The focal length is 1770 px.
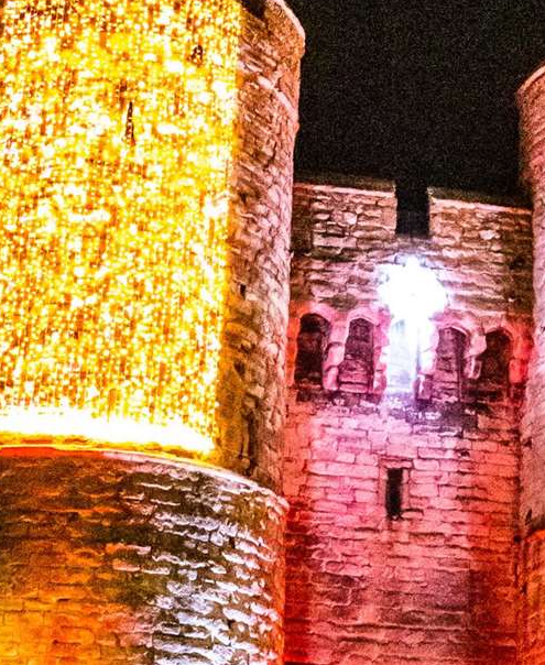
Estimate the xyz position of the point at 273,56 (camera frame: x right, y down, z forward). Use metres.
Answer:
(0.02, -3.08, 19.91)

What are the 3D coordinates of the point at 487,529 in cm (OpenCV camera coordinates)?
(252, 231, 2061)

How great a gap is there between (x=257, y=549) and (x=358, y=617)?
241 centimetres

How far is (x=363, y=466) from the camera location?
20600mm

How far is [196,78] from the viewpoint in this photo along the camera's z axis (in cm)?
1894

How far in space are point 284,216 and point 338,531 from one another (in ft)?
12.0

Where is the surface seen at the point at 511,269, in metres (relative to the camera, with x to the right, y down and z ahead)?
(2.89, -0.77, 21.35)

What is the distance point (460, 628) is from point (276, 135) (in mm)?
5991

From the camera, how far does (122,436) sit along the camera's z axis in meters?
17.6

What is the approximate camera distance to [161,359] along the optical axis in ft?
58.6

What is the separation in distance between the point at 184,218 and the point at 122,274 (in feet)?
3.08

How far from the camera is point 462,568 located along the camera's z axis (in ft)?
66.9

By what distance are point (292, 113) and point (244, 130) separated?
1.26m

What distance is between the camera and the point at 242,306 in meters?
18.7

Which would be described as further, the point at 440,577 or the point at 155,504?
the point at 440,577

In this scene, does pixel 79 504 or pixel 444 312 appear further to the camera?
pixel 444 312

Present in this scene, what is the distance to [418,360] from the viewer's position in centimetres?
2091

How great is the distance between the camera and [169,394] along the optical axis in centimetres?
1783

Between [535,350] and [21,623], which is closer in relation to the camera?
[21,623]

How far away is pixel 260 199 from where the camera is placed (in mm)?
19259

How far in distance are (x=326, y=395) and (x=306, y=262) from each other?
62.4 inches
